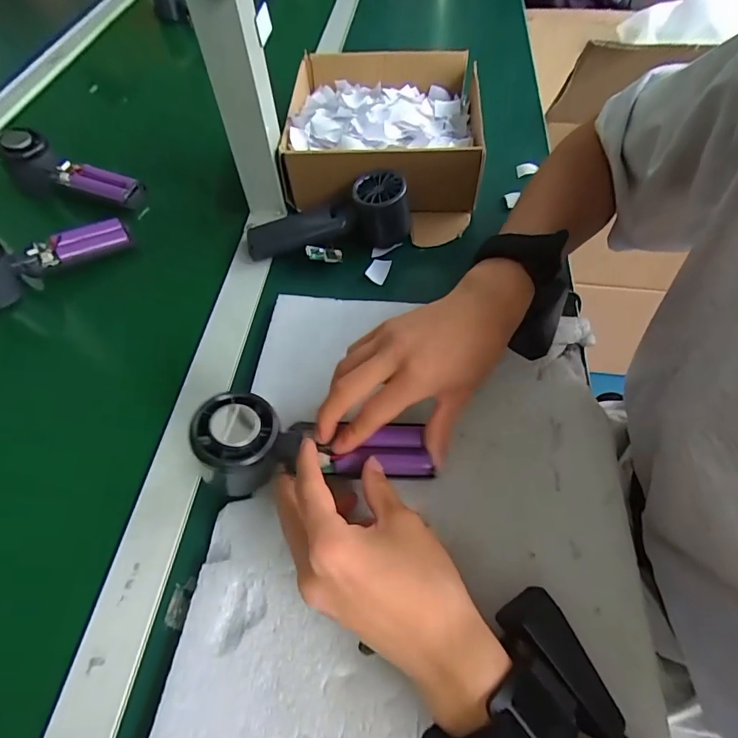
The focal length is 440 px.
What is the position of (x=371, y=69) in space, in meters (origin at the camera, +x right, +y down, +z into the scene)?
(0.003, -0.373, 0.552)

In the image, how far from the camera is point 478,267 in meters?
0.321

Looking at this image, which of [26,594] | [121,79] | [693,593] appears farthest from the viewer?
[121,79]

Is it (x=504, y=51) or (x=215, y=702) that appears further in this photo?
(x=504, y=51)

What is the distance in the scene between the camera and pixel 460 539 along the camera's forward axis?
11.95 inches

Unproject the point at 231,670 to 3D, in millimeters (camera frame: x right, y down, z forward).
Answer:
(-80, 176, 259)

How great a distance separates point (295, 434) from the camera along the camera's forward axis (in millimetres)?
309

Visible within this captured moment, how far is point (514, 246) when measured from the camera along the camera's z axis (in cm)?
31.9

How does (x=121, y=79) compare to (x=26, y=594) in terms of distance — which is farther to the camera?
(x=121, y=79)

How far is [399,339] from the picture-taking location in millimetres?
286

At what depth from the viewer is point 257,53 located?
38.1 cm

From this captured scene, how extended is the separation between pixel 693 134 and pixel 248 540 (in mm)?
384

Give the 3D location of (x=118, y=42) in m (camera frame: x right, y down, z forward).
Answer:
(-0.485, -0.632, 0.856)

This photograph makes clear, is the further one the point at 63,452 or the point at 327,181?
the point at 63,452

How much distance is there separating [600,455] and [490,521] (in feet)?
0.314

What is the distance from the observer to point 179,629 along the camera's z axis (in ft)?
0.925

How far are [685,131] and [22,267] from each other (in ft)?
1.815

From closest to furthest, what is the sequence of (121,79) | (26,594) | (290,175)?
(290,175) < (26,594) < (121,79)

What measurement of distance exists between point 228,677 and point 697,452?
0.973 ft

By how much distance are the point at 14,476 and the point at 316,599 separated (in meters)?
0.514

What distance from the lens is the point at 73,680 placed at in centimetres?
26.6

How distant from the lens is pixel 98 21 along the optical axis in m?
0.818

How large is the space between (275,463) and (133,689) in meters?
0.154
